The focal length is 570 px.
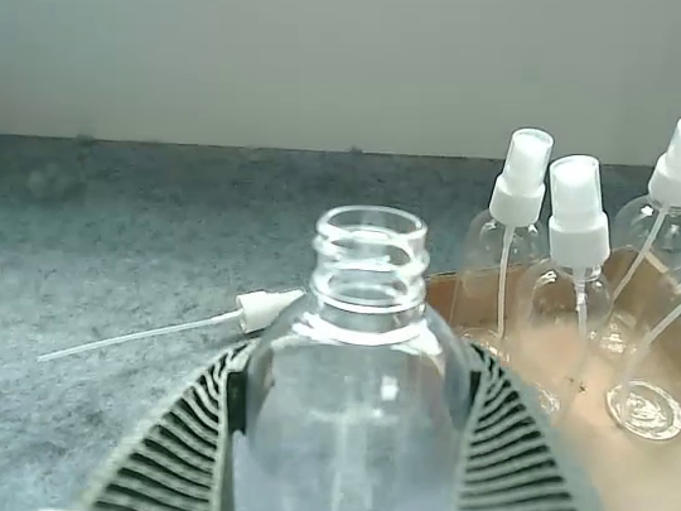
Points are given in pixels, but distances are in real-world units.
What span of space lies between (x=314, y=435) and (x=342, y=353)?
16mm

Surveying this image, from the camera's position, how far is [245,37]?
0.45 metres

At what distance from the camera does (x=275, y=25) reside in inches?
17.55

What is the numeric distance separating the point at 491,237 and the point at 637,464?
0.433 ft

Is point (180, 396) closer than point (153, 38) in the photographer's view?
Yes

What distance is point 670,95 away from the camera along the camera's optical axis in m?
0.45

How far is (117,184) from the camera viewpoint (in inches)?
18.34

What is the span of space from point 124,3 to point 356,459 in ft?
1.47

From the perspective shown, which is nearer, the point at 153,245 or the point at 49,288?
the point at 49,288

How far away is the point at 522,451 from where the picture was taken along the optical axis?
0.303ft

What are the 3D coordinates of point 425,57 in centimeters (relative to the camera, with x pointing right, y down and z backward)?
(6.8, -15.8, -45.1)

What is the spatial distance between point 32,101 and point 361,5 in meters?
0.30

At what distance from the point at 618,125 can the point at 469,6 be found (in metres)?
0.17

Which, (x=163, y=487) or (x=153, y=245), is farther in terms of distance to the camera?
(x=153, y=245)

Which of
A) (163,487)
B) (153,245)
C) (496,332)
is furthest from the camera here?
(153,245)

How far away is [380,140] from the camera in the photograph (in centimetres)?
50.2

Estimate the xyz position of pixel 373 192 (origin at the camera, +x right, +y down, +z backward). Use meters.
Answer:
(0.027, -0.051, -0.457)

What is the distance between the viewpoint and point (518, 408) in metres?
0.10

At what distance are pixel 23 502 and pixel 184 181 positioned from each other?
270mm

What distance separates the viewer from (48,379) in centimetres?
31.8

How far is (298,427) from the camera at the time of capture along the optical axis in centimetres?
10.7

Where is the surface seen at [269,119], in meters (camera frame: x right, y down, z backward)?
(-0.063, -0.120, -0.498)

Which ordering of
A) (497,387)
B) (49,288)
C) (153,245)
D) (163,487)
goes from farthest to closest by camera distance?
1. (153,245)
2. (49,288)
3. (497,387)
4. (163,487)
